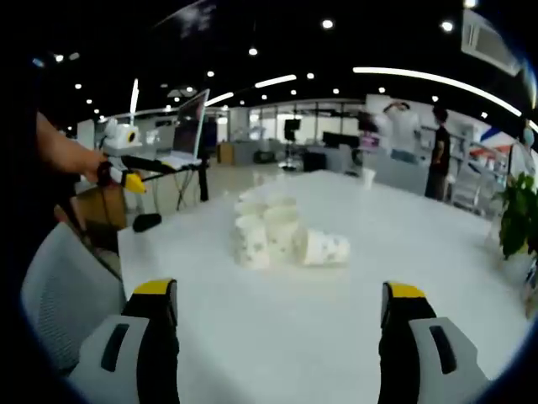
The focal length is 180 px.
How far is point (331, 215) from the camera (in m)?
0.541
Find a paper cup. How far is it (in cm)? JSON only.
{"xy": [316, 247], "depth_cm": 30.0}
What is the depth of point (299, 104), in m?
5.150
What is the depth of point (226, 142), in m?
4.959
